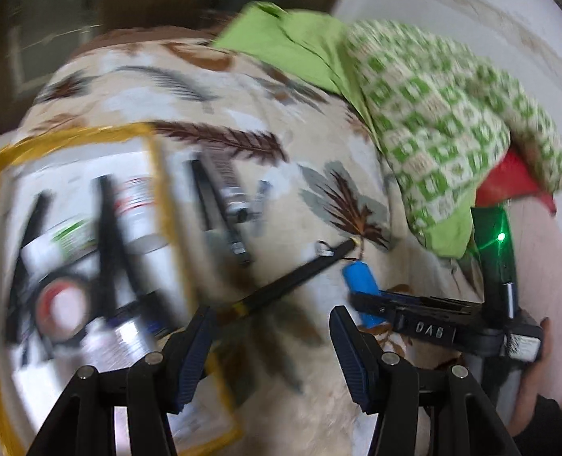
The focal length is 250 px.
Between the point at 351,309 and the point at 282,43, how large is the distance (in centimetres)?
54.3

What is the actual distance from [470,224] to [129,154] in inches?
19.52

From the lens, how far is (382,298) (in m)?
0.201

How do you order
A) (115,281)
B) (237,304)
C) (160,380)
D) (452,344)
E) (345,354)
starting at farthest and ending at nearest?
(237,304), (115,281), (452,344), (345,354), (160,380)

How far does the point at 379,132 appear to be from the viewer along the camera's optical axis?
15.21 inches

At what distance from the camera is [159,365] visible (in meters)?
0.062

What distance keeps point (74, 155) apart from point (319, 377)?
1.067 ft

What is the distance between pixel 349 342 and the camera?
8.5cm

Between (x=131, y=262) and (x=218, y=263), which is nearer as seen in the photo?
(x=131, y=262)

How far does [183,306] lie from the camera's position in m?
0.177

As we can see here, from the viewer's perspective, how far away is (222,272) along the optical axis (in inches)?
8.21

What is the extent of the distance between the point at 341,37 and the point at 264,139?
13.95 inches

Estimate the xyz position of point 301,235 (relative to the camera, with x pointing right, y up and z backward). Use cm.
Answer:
(2.1, -0.8, -25.8)

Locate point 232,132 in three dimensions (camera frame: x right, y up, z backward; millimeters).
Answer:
(-61, 124, -299)

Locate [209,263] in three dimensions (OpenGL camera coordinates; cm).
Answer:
(-6.2, -3.1, -20.8)

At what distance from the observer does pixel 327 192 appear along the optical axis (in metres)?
0.309

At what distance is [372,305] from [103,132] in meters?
0.309

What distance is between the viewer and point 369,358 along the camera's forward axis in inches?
2.91

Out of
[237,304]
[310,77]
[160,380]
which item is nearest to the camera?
[160,380]

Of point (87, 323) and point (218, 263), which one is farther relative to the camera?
point (218, 263)

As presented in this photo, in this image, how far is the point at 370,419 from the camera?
16.4 centimetres

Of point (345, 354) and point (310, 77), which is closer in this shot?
point (345, 354)

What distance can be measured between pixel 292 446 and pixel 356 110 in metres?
0.511
